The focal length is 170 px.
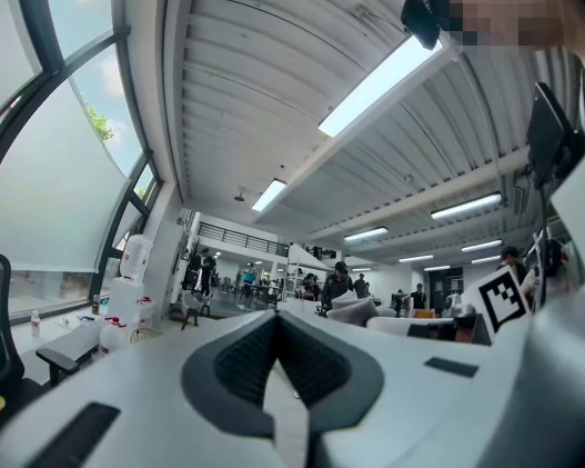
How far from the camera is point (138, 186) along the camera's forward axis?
1861mm

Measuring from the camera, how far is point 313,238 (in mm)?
4661

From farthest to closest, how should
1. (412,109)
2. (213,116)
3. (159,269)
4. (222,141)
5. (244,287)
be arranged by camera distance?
(244,287)
(159,269)
(222,141)
(213,116)
(412,109)

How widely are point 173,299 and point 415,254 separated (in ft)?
22.713

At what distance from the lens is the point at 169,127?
59.88 inches

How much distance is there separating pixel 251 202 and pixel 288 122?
2.321 metres

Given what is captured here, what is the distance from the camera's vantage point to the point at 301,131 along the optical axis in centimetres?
180.1

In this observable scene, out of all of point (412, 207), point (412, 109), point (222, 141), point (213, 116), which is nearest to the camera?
point (412, 109)

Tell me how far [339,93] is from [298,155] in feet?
3.251

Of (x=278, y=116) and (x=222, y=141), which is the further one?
(x=222, y=141)

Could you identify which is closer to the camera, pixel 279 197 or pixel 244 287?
pixel 279 197

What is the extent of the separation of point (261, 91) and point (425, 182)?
2661 mm

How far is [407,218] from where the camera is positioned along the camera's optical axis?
3.451 m

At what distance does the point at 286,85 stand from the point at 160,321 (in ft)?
12.134

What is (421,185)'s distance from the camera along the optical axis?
2.343 meters

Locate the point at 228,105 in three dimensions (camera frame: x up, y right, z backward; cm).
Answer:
(142.7, -68.5, -148.4)

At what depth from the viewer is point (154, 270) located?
2.228 meters

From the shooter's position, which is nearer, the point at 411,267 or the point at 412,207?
the point at 412,207

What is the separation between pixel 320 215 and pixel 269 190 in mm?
1793

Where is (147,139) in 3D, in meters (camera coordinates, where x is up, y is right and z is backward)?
(1.246, -1.884, -1.549)

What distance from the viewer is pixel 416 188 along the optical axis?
2442 mm

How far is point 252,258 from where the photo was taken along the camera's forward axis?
5.240 metres

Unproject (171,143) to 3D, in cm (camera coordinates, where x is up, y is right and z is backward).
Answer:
(124.4, -164.2, -179.1)
